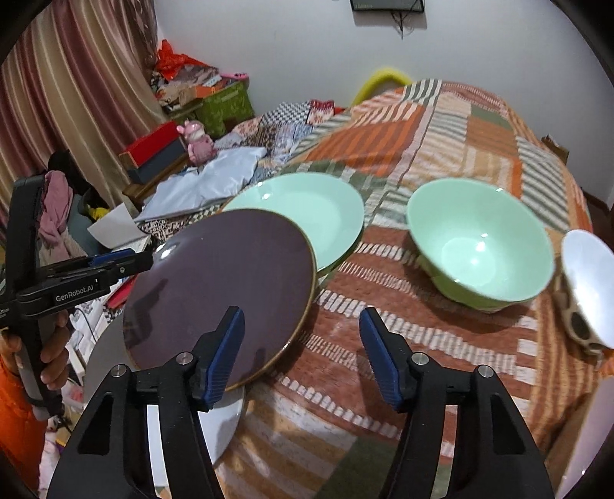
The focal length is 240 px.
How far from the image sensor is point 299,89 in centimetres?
130.8

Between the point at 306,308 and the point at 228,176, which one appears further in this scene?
the point at 228,176

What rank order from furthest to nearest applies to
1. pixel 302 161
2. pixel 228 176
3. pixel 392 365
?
pixel 228 176 → pixel 302 161 → pixel 392 365

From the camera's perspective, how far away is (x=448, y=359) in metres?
0.128

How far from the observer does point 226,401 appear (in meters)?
0.144

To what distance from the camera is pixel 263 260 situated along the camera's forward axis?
0.203m

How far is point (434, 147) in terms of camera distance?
318mm

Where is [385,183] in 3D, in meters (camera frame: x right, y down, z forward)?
(0.118, -0.099, 0.302)

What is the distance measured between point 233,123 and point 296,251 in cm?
116.0

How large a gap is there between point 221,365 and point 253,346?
2.96 inches

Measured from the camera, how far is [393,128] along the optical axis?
360 millimetres

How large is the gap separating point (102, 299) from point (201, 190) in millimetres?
437

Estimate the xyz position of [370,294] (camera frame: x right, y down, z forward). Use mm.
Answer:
(57, 32, 181)

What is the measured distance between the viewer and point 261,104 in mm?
1486

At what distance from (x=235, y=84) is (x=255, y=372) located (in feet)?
5.665

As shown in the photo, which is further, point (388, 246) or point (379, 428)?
point (388, 246)

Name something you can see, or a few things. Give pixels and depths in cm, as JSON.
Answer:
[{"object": "green bowl", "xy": [479, 249], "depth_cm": 18.3}, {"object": "mint plate", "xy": [307, 215], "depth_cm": 27.8}]

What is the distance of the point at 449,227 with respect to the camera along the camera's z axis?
0.196 metres
